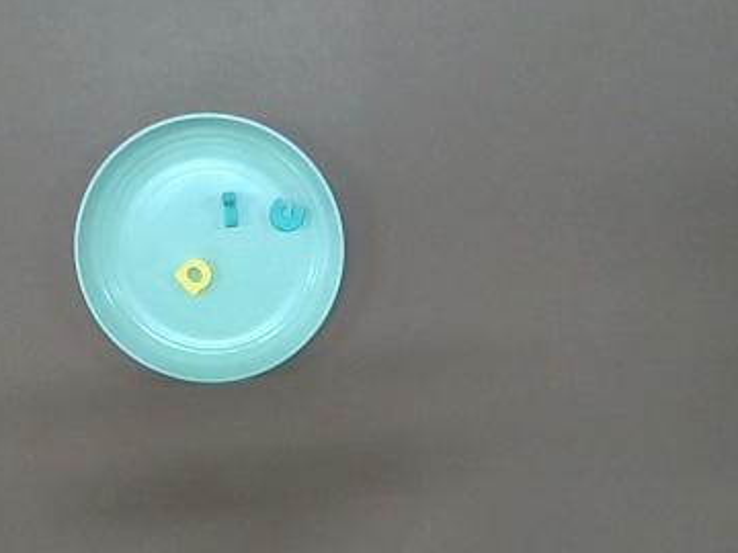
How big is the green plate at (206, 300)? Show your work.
True size ≈ 19.8 cm
Edges: (210, 113), (210, 381)
Size in the image = 381 - 113 = 268 px
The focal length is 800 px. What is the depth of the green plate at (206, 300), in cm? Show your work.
Distance from the camera = focal length · true size / size in the image = 800 · 19.8 / 268 = 59.1 cm
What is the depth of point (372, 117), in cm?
58.8
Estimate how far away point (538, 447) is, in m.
0.655
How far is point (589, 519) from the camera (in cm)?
67.2
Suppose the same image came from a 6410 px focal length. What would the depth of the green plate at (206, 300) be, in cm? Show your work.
Distance from the camera = focal length · true size / size in the image = 6410 · 19.8 / 268 = 473.6 cm
